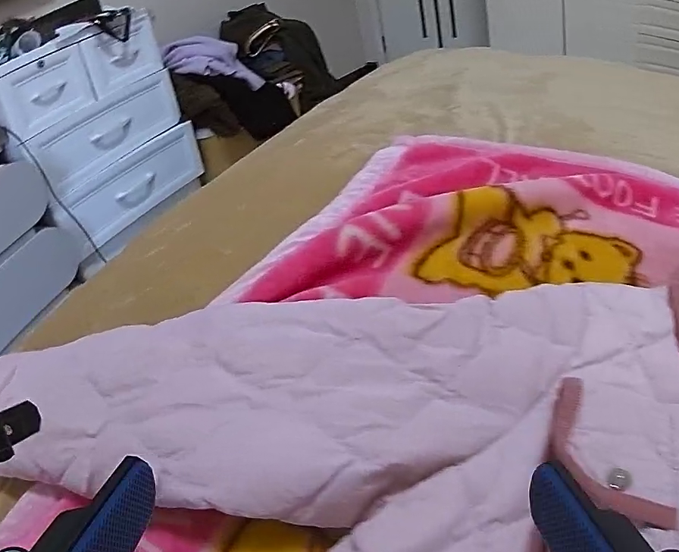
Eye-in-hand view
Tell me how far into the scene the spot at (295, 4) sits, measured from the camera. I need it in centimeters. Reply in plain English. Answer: From the lens, the spot at (295, 4) is about 235.5 cm away.
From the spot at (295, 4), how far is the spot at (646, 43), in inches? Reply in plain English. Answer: The spot at (646, 43) lies at a distance from the spot at (295, 4) of about 74.5 in.
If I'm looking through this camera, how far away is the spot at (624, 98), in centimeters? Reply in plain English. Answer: Relative to the camera, the spot at (624, 98) sits at a depth of 88.6 cm.
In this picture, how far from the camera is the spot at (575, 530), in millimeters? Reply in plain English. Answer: From the viewpoint of this photo, the spot at (575, 530) is 76 mm away.
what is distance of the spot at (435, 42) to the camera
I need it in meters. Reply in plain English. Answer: The spot at (435, 42) sits 2.860 m from the camera.
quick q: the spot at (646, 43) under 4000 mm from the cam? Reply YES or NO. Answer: YES
